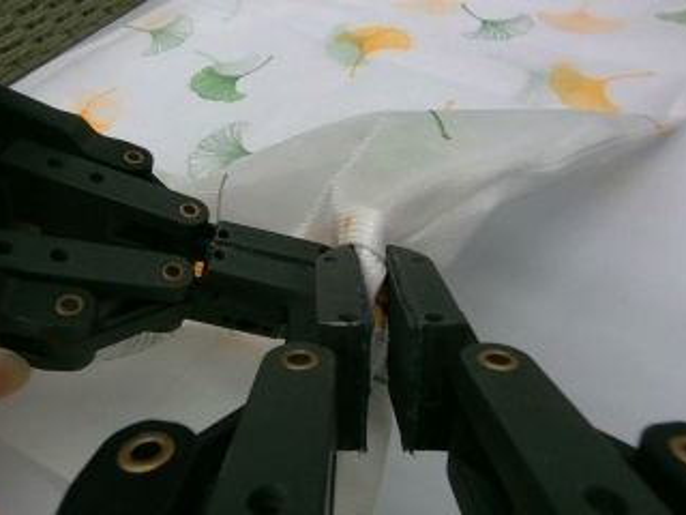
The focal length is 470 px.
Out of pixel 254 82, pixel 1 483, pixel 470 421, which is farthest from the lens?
pixel 254 82

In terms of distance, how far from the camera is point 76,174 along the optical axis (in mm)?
111

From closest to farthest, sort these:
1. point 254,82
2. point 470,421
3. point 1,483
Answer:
point 470,421, point 1,483, point 254,82

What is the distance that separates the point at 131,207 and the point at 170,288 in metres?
0.028

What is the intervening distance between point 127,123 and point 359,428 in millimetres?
281

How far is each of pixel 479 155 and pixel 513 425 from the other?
109 millimetres

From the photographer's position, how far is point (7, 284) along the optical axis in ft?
0.294

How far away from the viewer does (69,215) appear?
115 mm

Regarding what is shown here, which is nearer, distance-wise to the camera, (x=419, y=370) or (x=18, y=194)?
(x=419, y=370)

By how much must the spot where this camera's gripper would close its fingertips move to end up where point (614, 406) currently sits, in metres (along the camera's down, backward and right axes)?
(0.043, -0.050, 0.088)

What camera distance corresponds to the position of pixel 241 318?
10.9 cm

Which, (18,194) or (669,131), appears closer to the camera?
(18,194)

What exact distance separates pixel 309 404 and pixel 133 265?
0.210ft

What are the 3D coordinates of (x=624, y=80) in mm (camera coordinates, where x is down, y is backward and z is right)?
(-99, -264, 158)

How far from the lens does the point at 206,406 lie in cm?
17.2

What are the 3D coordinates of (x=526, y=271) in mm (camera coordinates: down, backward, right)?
(6, -200, 78)

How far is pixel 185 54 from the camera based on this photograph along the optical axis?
34.5 centimetres

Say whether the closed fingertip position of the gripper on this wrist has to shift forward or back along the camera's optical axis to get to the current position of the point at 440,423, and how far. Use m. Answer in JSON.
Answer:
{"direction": "back", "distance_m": 0.033}

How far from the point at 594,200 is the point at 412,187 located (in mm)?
135

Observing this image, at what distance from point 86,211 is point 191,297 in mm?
40

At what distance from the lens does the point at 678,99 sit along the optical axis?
25.1 cm

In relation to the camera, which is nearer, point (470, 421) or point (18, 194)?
point (470, 421)

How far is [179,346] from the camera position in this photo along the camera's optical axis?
18.8 cm

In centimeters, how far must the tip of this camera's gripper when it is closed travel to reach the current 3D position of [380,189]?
3.3

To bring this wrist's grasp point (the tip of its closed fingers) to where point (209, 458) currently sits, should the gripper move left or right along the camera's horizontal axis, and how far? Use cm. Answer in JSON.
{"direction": "left", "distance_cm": 2.3}

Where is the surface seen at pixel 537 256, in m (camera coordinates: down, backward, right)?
(0.000, -0.205, 0.084)

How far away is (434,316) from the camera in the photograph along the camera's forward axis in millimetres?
79
